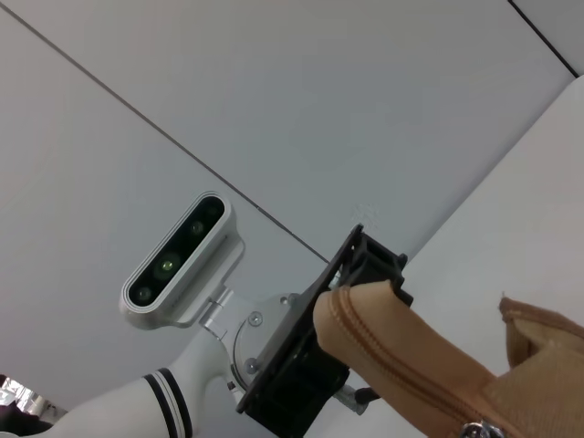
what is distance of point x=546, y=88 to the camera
About 0.748 metres
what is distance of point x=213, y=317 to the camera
About 0.387 metres
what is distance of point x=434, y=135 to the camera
About 0.740 metres
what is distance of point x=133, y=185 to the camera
About 0.683 metres
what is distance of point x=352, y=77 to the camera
About 0.699 metres
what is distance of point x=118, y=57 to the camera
About 0.641 metres
